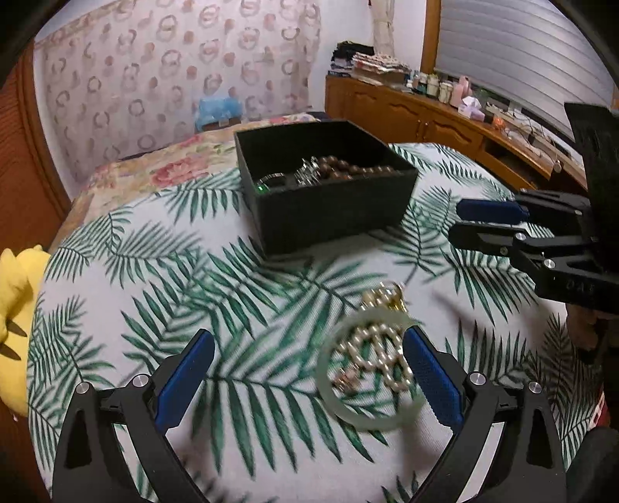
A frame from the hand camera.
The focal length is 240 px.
Input: hey which is further back, the wooden sideboard at column 444, row 127 or the black open box at column 332, row 216
Output: The wooden sideboard
Input: is the camera less than 8 cm away from point column 409, row 273
Yes or no?
Output: No
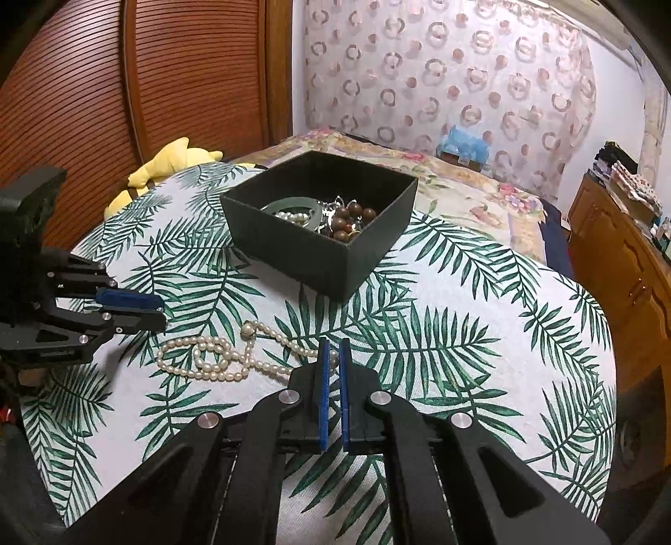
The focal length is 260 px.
Input: hey which is further back, point column 337, row 250 or the yellow plush toy at column 168, row 168
Output: The yellow plush toy at column 168, row 168
Input: is the camera less than 200 cm away from the floral cover at column 461, row 197
Yes or no?
Output: Yes
